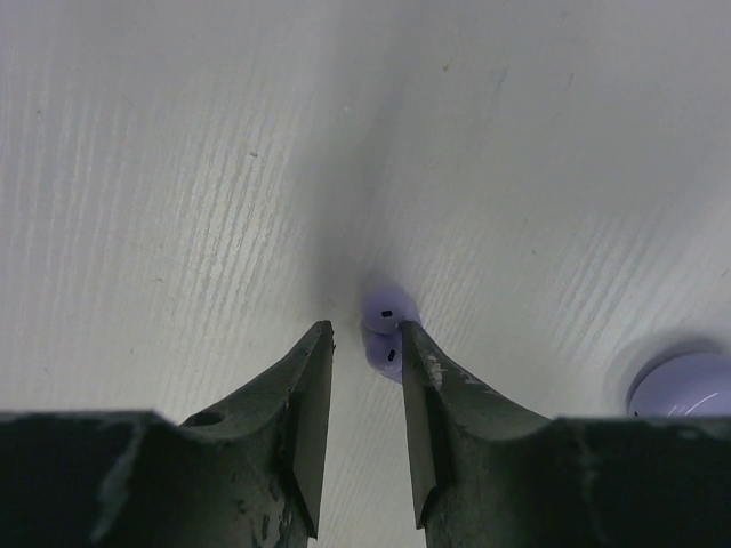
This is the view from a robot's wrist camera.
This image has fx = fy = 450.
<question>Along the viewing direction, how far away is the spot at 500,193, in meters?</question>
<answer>0.145 m</answer>
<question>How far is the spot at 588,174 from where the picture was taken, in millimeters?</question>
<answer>144 mm</answer>
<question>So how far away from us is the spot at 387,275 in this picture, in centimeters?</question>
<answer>15.3 cm</answer>
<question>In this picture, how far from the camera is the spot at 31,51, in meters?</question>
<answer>0.123 m</answer>
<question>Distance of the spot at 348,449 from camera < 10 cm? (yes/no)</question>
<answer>no</answer>
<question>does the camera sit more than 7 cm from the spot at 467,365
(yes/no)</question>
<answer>yes</answer>
